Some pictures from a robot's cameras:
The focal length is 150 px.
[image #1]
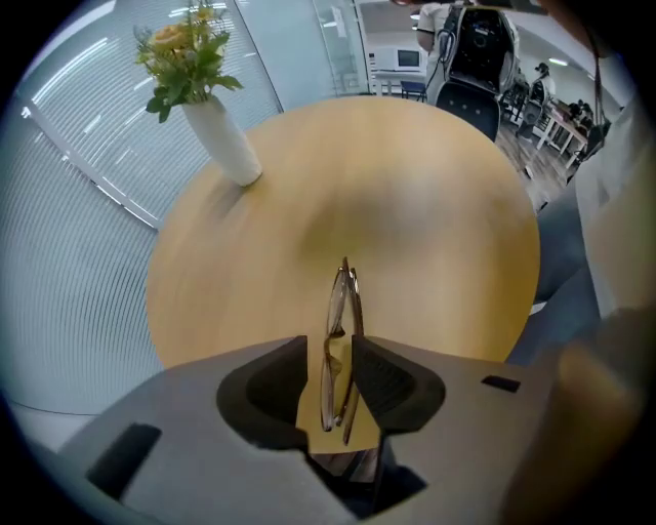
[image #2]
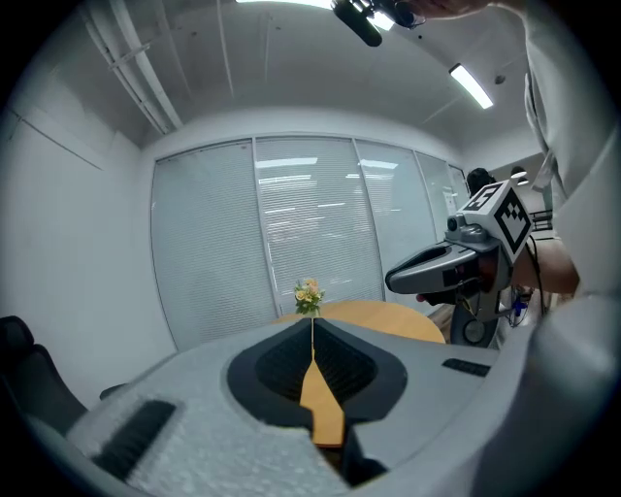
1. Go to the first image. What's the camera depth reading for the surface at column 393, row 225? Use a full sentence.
From the lens, the surface at column 393, row 225 is about 16.2 centimetres away.
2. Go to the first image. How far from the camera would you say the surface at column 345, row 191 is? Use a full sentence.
From where the picture was taken, the surface at column 345, row 191 is about 20.0 centimetres away.
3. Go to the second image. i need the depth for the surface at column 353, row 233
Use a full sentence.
Along the camera's viewing axis, the surface at column 353, row 233 is 136.7 centimetres out.
